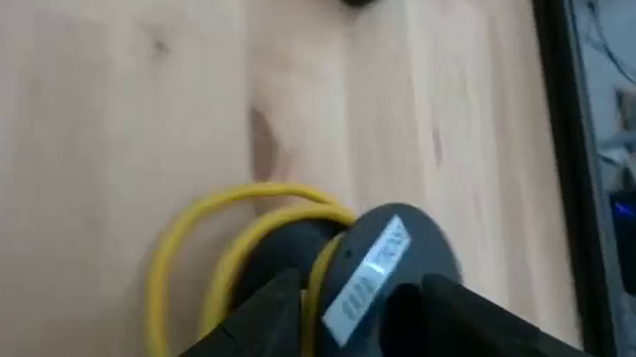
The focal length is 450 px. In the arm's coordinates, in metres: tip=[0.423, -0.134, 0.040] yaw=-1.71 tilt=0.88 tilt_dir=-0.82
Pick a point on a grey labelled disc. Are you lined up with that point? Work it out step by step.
Grey labelled disc: at (377, 306)
Where the gripper would land, going straight down: (365, 290)
Offset right in the picture: about 0.001 m
Offset up in the picture: about -0.004 m
Picture right, in the arm's axes = (cos(yaw), sin(yaw)) = (cos(-1.71), sin(-1.71)) = (-0.139, -0.990)
Picture up, in the arm's axes = (-sin(yaw), cos(yaw)) = (0.990, -0.139)
Move = offset right * picture right + offset up * picture up = 0.001 * (-0.139, -0.990) + (-0.004) * (0.990, -0.139) = (-0.004, 0.000) m
New position = tip + move = (0.423, -0.134) + (-0.004, 0.000) = (0.419, -0.134) m
Length of the move = sqrt((-0.004)^2 + 0.000^2) = 0.004 m
Lined up (within 0.02 m)? 0.004 < 0.02, so yes
